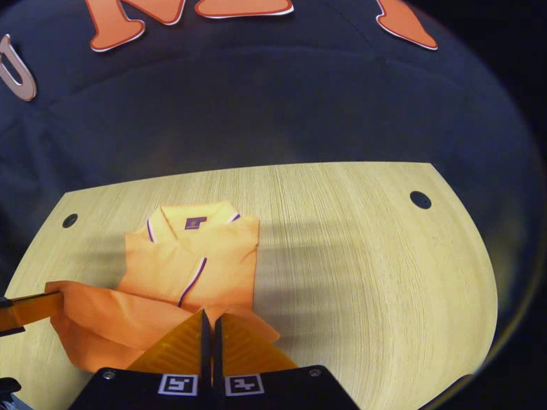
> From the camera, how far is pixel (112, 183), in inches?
19.7 in.
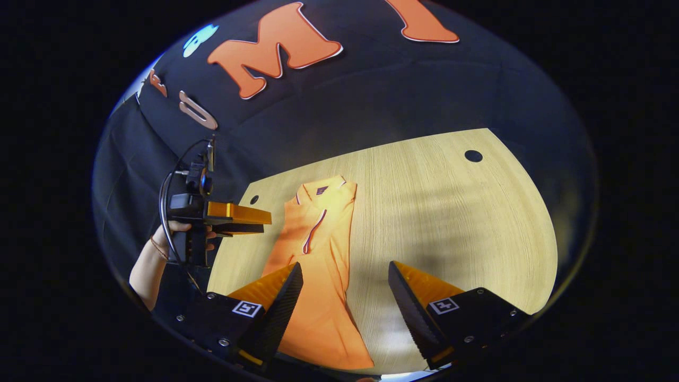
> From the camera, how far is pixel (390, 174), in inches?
17.2 in.
